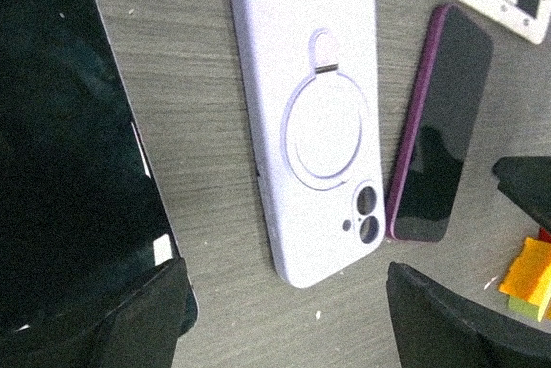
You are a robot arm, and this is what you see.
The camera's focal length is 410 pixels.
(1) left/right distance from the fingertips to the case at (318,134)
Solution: Roughly 1.6 centimetres to the right.
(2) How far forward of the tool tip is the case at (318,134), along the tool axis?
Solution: Roughly 7.7 centimetres.
